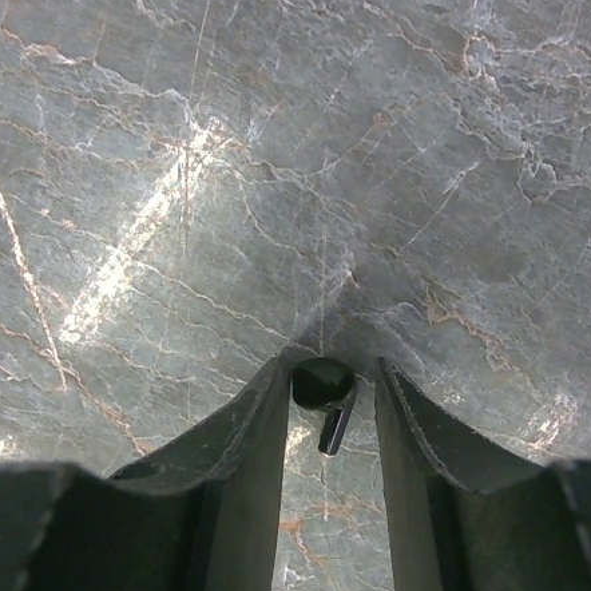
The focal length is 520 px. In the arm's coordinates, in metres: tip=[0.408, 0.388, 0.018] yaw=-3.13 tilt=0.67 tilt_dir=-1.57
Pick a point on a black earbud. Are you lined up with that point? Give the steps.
Black earbud: at (321, 380)
Spot straight below the gripper: (331, 370)
Gap right in the picture ≈ -0.003 m
Gap up in the picture ≈ -0.003 m
Picture right, in the arm's axes = (cos(yaw), sin(yaw)) = (cos(-3.13), sin(-3.13)) = (-1.000, -0.012)
Picture up, in the arm's axes = (-sin(yaw), cos(yaw)) = (0.012, -1.000)
Move = gap right · picture right + gap up · picture up = -0.003 · (-1.000, -0.012) + (-0.003) · (0.012, -1.000) = (0.003, 0.003) m
Target = tip + move = (0.408, 0.388) + (0.003, 0.003) = (0.411, 0.391) m
Length of the move = √(0.003² + 0.003²) = 0.004 m
Lined up (within 0.02 m)? 0.004 < 0.02, so yes
